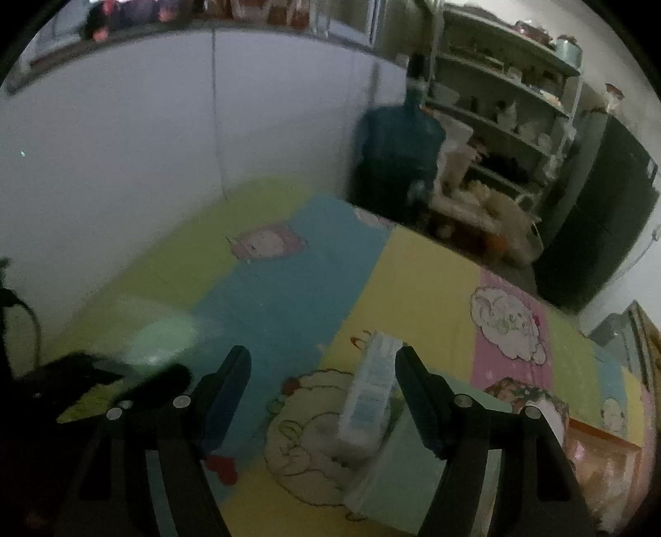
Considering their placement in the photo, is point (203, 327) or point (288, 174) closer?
point (203, 327)

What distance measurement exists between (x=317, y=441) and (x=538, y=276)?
198.1cm

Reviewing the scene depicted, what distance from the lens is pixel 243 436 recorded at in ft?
0.493

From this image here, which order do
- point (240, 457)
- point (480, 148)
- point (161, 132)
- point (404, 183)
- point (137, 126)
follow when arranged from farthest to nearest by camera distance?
point (480, 148) → point (404, 183) → point (161, 132) → point (137, 126) → point (240, 457)

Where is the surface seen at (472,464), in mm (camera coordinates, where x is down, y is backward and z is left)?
(47, -44, -38)

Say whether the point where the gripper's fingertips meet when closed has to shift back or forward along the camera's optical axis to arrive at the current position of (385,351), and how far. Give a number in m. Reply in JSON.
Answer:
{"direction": "forward", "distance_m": 0.022}

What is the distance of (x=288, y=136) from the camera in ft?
1.438

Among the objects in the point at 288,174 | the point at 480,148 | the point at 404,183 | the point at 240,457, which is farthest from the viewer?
the point at 480,148

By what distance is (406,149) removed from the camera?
70.3 cm

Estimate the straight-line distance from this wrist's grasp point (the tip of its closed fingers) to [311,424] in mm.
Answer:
75

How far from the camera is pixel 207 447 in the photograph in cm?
5.9

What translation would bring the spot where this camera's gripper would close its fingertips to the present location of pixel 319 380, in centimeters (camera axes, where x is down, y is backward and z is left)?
(4.0, -5.7, 0.5)

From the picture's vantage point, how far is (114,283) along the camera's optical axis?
22.7 centimetres

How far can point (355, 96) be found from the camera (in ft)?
1.940

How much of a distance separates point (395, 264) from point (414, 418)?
217mm

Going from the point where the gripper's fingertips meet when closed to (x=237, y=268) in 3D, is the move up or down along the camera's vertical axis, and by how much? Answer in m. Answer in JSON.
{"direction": "up", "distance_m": 0.050}

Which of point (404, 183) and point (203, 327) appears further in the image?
point (404, 183)

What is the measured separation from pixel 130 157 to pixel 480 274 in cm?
44.7

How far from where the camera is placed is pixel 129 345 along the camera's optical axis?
5.07 inches

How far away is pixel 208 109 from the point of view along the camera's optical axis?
25.3 cm

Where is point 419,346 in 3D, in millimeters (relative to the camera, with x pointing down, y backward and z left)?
(58, -213, -85)

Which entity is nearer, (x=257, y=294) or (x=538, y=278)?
(x=257, y=294)

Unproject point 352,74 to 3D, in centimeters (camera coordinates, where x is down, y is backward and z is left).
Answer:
(-55.2, -51.0, -7.2)

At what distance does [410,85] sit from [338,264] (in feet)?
2.355

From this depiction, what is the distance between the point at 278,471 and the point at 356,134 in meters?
0.848

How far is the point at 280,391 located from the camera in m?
0.177

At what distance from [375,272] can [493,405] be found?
185mm
